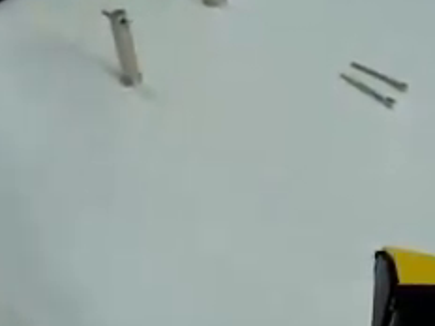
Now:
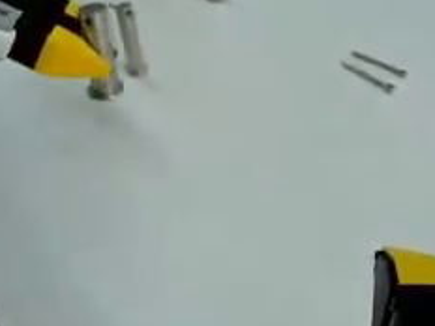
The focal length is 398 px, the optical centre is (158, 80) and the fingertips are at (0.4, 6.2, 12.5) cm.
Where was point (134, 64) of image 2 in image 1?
[128, 73]
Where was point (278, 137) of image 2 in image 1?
[275, 151]
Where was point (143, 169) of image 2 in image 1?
[139, 175]
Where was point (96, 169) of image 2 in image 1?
[90, 180]
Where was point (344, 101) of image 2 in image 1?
[342, 112]
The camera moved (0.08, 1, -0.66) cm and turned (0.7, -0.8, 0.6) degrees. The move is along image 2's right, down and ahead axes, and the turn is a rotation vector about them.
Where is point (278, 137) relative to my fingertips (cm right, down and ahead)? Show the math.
Match in image 1: (275, 151)
Lens distortion: small
With the camera's turn undone = (275, 151) rotated by (-0.7, 0.8, -0.6) degrees = (282, 155)
Shift in y = 155 - 137 = 18 px
Pixels from centre = 155 - 80 = 75 px
Depth = (focal length * move down - pixels from centre * move ahead) / shift = (398 * 1 - 75 * (-0.66)) / 18 = (398 - (-49.5)) / 18 = 447.5 / 18 = 24.9 cm
Right of the camera ~ 7.8 cm
Down from the camera ~ 3.8 cm
Offset = (right, down, depth) - fingertips = (7.8, 3.8, 24.9) - (0.4, 6.2, 12.5) = (7.4, -2.4, 12.4) cm
Would the fingertips close on that exact spot? no
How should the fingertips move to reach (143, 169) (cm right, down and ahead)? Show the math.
Match in image 1: (139, 175)
Lens distortion: too large to triangulate
Estimated depth ~ 25.1 cm
Right of the camera ~ -1.0 cm
Down from the camera ~ 5.8 cm
Offset = (right, down, depth) - fingertips = (-1.0, 5.8, 25.1) - (0.4, 6.2, 12.5) = (-1.4, -0.4, 12.6) cm
Would the fingertips close on that exact spot? no
